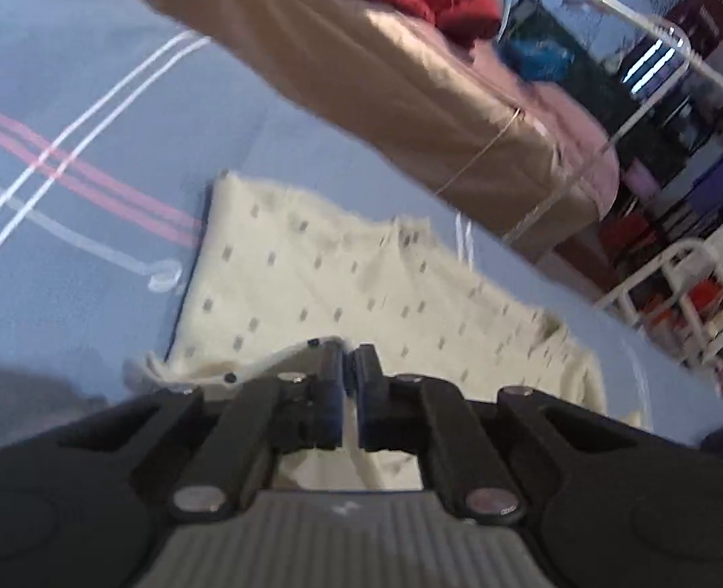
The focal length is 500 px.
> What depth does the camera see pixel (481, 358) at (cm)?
About 37.6cm
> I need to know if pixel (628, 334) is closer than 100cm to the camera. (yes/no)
Yes
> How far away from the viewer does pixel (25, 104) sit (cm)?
About 22.8cm
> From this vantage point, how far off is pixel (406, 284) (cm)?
About 36.6cm
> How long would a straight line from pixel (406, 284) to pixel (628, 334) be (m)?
About 0.427m
